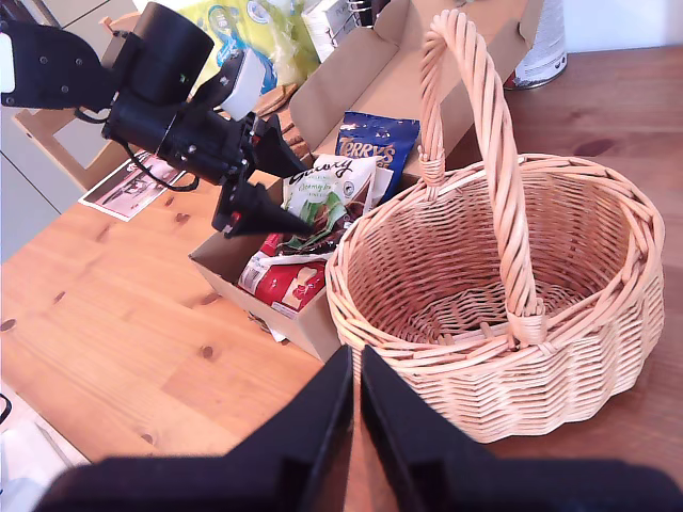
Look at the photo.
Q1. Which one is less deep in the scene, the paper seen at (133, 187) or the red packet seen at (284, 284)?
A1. the red packet

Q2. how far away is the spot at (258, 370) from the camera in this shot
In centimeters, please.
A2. 46.4 cm

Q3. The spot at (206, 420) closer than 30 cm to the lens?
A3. no

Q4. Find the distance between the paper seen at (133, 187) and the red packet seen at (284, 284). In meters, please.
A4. 0.549 m

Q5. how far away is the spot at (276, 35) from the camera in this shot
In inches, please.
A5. 30.7 in

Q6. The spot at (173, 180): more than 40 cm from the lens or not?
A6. yes

